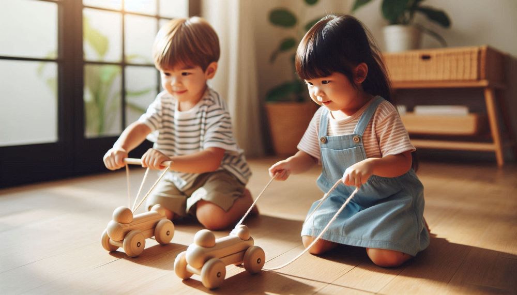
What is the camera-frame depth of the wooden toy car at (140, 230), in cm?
107.3
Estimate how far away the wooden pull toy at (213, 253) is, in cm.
91.7
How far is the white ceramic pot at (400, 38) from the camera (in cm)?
262.1
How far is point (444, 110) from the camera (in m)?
2.520
